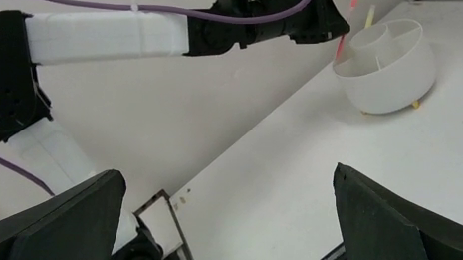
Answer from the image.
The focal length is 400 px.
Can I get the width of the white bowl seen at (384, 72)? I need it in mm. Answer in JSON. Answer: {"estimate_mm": 137}
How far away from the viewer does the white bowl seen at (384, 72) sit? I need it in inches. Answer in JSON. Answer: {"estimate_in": 22.2}
